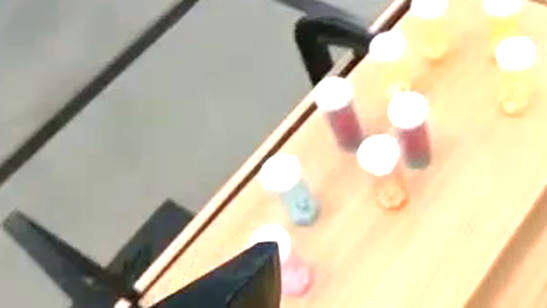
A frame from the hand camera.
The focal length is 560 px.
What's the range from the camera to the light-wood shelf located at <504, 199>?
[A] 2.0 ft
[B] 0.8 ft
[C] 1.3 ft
C

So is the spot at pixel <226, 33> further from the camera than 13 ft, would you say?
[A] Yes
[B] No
B

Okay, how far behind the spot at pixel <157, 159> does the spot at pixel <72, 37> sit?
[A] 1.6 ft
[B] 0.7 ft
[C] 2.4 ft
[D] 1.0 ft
A

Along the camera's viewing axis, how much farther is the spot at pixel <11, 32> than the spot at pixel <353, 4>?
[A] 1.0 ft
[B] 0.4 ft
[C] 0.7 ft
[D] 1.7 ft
D

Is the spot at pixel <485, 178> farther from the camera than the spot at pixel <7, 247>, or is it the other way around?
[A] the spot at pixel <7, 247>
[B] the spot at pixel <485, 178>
A

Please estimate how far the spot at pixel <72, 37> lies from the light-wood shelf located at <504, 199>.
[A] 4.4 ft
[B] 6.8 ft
B

